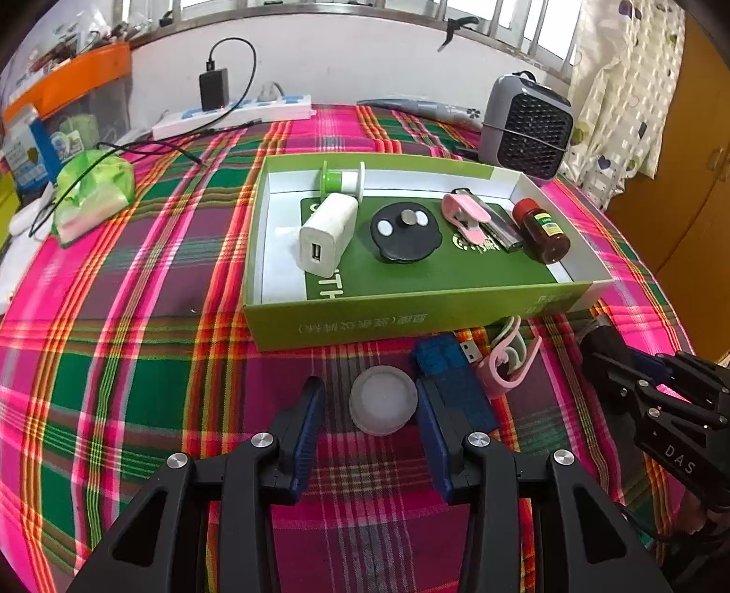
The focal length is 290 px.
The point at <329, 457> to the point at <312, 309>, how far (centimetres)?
6.1
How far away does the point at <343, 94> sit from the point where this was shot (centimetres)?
51.0
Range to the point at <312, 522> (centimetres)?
8.7
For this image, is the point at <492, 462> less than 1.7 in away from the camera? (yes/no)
No
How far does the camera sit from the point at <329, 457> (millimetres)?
106
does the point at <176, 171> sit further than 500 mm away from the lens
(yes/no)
No
